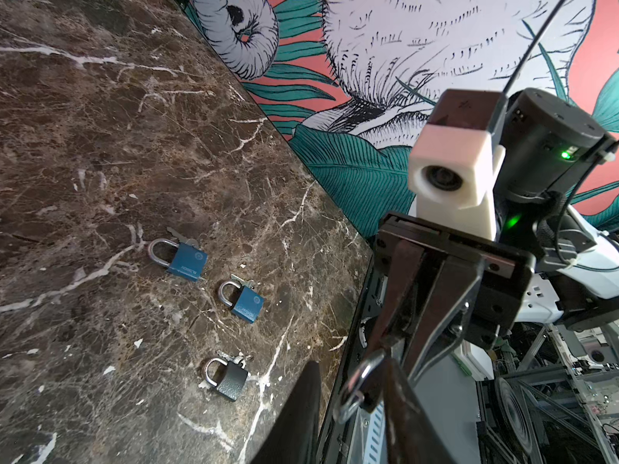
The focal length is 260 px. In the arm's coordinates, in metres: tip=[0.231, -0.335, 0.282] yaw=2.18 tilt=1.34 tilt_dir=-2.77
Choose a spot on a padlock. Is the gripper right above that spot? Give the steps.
Padlock: pixel (230, 385)
Spot straight below the gripper: (125, 449)
Gap right in the image ≈ 0.074 m
Gap up in the image ≈ 0.058 m
Image right, in the arm's axes = (cos(yaw), sin(yaw)) = (cos(2.18), sin(2.18)) = (-0.572, 0.820)
Image up, in the arm's axes = (-sin(yaw), cos(yaw)) = (-0.820, -0.572)
Move = gap right × image right + gap up × image up = 0.074 × (-0.572, 0.820) + 0.058 × (-0.820, -0.572) = (-0.090, 0.028) m
New position = tip + move = (0.231, -0.335) + (-0.090, 0.028) = (0.141, -0.307) m
Distance to move = √((-0.090)² + 0.028²) = 0.094 m
Lined up (within 0.02 m)? 0.094 ≥ 0.02, so no
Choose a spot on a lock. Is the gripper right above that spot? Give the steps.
Lock: pixel (246, 308)
Spot straight below the gripper: (125, 449)
Gap right in the image ≈ 0.066 m
Gap up in the image ≈ 0.143 m
Image right, in the arm's axes = (cos(yaw), sin(yaw)) = (cos(2.18), sin(2.18)) = (-0.572, 0.820)
Image up, in the arm's axes = (-sin(yaw), cos(yaw)) = (-0.820, -0.572)
Move = gap right × image right + gap up × image up = 0.066 × (-0.572, 0.820) + 0.143 × (-0.820, -0.572) = (-0.155, -0.028) m
New position = tip + move = (0.231, -0.335) + (-0.155, -0.028) = (0.076, -0.363) m
Distance to move = √((-0.155)² + (-0.028)²) = 0.158 m
Lined up (within 0.02 m)? 0.158 ≥ 0.02, so no
